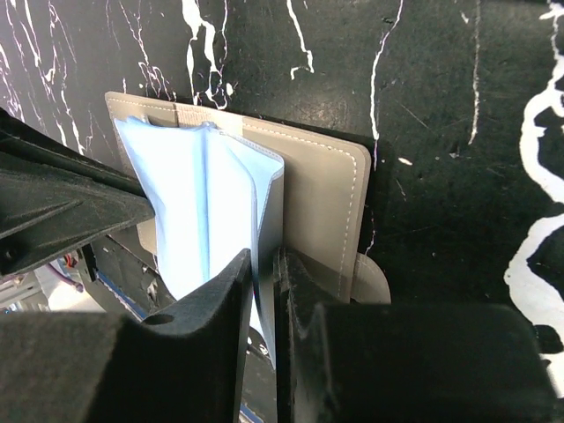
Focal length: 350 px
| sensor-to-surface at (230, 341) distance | 8.2 centimetres. |
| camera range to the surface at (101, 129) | 23.9 centimetres. |
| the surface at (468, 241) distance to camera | 10.1 centimetres. |
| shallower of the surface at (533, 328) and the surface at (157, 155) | The surface at (533, 328). |
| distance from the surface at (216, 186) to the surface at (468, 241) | 10.5 centimetres. |
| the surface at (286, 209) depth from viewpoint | 13.9 centimetres. |
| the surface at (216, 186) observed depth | 16.0 centimetres. |
